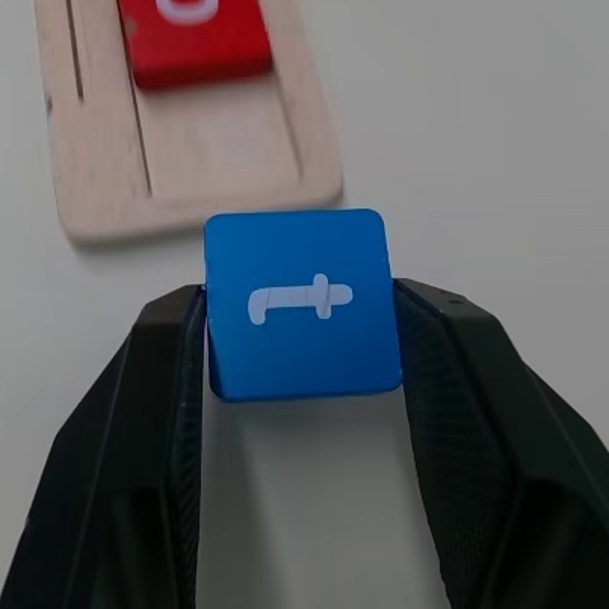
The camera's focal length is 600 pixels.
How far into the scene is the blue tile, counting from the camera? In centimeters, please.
9.6 cm

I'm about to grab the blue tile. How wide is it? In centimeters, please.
3.0 cm

